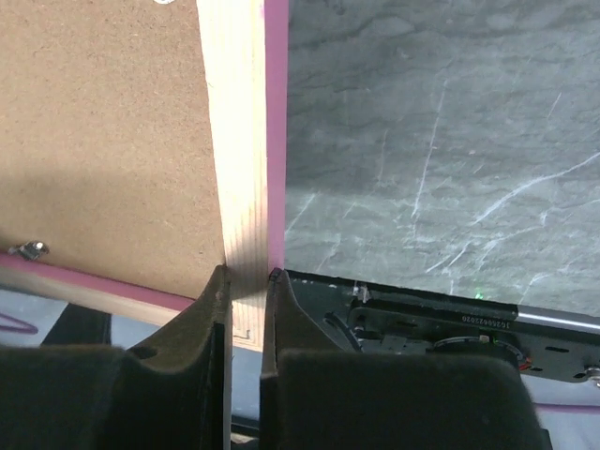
Q: Which lies at a shorter distance from the camera: the spot at pixel (395, 210) or the spot at pixel (276, 87)? Reply in plain English.
A: The spot at pixel (276, 87) is nearer the lens.
Q: Can you estimate how far the spot at pixel (276, 87) is from the spot at pixel (3, 76) in cm? A rough figure will do. Reply in plain English.
A: Looks like 9 cm.
Q: Please report the distance between the lens and the spot at pixel (424, 209). (Unit: cm) A rough figure will do. Reply in plain English.
A: The depth is 24 cm.
Q: Please report the distance between the lens and the spot at pixel (5, 260). (Unit: cm) A rough figure will do. Reply in plain English.
A: Estimated at 18 cm.
Q: In terms of depth, which comes first from the camera: the spot at pixel (375, 83) or the spot at pixel (3, 76)? Reply in plain English.
A: Going with the spot at pixel (3, 76).
Q: Quick check: how far is the spot at pixel (424, 209) from the spot at pixel (375, 83) in cm? A rough figure will do. Reply in plain English.
A: They're about 9 cm apart.
